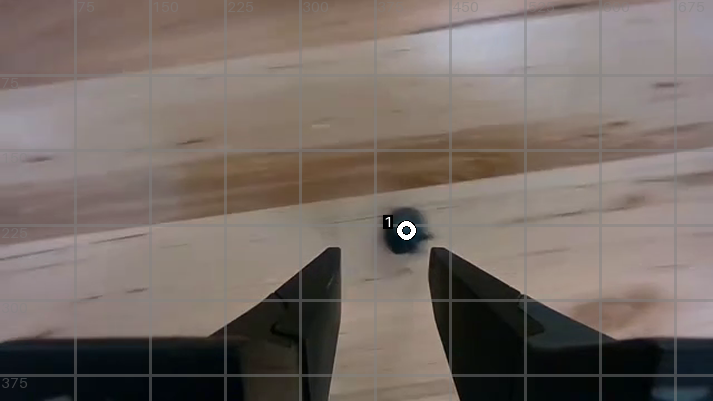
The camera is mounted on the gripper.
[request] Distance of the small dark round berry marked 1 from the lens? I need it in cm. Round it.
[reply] 12 cm
